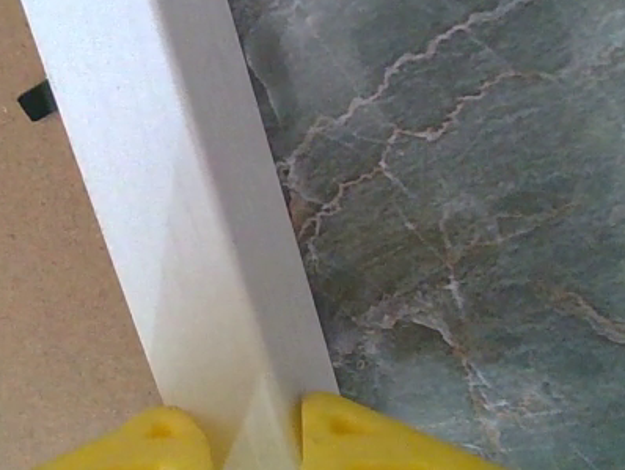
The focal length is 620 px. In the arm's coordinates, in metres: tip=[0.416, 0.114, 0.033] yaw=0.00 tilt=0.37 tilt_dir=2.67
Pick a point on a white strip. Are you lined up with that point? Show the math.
White strip: at (258, 455)
Spot straight below the gripper: (266, 428)
Offset right in the picture ≈ 0.002 m
Offset up in the picture ≈ 0.002 m
Picture right, in the arm's axes = (cos(yaw), sin(yaw)) = (cos(0.00), sin(0.00)) = (1.000, 0.000)
Picture up, in the arm's axes = (-sin(yaw), cos(yaw)) = (0.000, 1.000)
Move = offset right × picture right + offset up × picture up = 0.002 × (1.000, 0.000) + 0.002 × (0.000, 1.000) = (0.002, 0.002) m
Goal = tip + move = (0.416, 0.114) + (0.002, 0.002) = (0.418, 0.116) m
Length of the move = √(0.002² + 0.002²) = 0.003 m
Lined up (within 0.02 m)? 0.003 < 0.02, so yes
